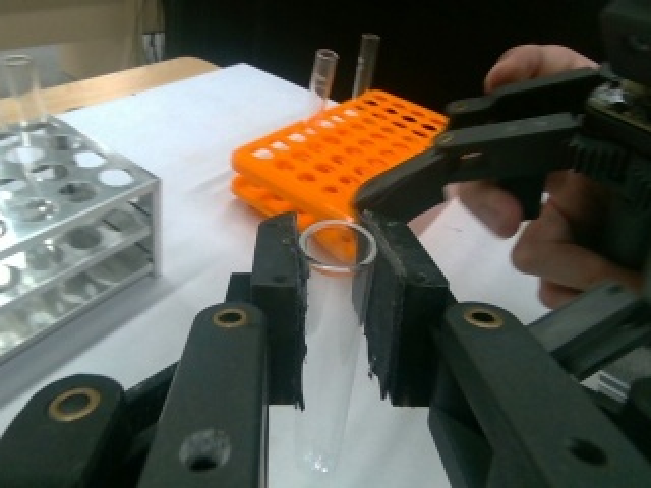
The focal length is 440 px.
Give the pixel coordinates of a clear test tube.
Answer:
(332, 336)

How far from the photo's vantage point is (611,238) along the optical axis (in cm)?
19.4

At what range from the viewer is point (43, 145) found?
0.236 meters

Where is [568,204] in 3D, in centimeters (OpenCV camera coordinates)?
(10.7, -1.8, 20.5)

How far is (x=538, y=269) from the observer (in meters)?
0.205

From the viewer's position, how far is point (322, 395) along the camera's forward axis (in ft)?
0.328

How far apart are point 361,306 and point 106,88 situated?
0.551 meters

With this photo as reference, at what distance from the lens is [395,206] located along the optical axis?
0.172 meters

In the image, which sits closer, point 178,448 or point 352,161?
point 178,448

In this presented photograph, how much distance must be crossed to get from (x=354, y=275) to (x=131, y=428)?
4.5 cm

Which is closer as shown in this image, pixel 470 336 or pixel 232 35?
pixel 470 336

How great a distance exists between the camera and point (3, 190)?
201 mm

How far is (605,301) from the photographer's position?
0.363 ft

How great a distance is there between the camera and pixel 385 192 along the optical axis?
0.553 feet

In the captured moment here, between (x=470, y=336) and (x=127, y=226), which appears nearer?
(x=470, y=336)

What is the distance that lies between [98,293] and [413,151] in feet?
0.905

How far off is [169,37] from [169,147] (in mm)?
1170

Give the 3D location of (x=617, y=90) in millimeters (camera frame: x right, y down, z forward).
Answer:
(99, -52, 160)
